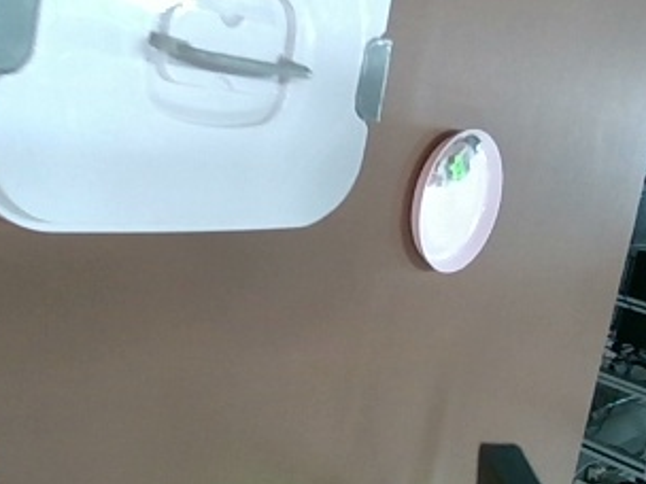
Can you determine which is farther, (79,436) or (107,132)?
(79,436)

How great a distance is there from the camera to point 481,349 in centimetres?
120.3

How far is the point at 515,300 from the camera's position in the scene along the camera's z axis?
1247mm

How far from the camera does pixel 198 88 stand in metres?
0.508

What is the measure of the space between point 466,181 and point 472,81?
12.3 cm

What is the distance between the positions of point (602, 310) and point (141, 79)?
1219 mm

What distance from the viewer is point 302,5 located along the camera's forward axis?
1.828ft

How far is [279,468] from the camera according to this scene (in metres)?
0.921

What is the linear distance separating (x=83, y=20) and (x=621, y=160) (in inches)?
45.98

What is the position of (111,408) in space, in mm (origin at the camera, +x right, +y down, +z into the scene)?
(-184, 144, 721)

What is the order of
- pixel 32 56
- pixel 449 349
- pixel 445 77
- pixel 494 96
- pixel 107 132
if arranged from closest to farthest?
pixel 32 56 < pixel 107 132 < pixel 445 77 < pixel 494 96 < pixel 449 349

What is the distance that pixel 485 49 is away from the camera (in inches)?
40.08

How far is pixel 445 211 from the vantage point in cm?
101.6

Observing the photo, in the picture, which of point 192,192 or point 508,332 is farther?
point 508,332

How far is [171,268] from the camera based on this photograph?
0.729 meters

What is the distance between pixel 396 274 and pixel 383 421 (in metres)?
0.196

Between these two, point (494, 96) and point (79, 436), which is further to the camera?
point (494, 96)

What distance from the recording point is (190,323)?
764 mm

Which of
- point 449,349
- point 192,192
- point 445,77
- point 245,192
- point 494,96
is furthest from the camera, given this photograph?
point 449,349

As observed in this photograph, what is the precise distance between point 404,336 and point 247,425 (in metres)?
0.265

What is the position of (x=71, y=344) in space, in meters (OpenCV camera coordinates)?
(-0.206, 0.083, 0.672)

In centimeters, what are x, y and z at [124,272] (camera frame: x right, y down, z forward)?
(-16.8, 2.5, 69.1)

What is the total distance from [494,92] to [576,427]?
2.523 ft
